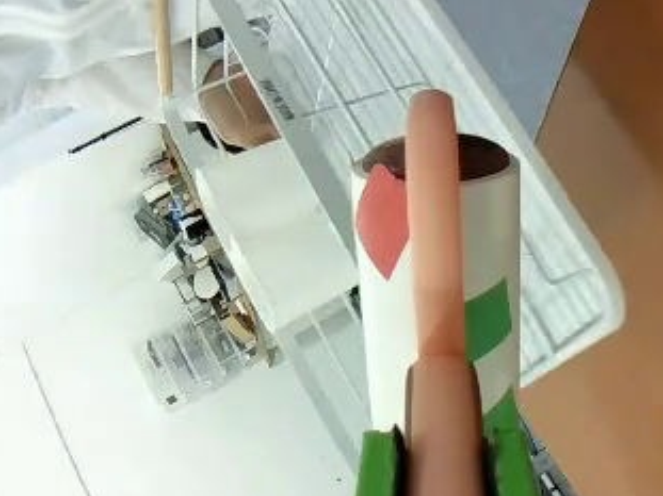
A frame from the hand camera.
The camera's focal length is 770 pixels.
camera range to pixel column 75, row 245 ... 4.941 m.
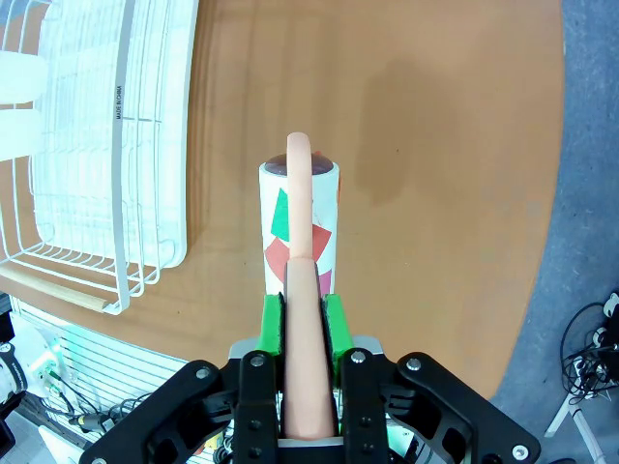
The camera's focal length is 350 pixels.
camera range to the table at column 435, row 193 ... 0.373 m.
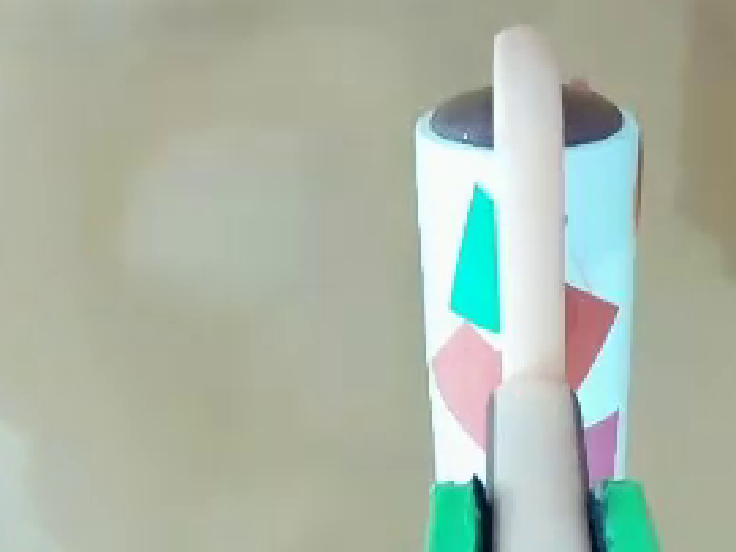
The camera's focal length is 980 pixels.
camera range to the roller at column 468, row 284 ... 0.193 m.
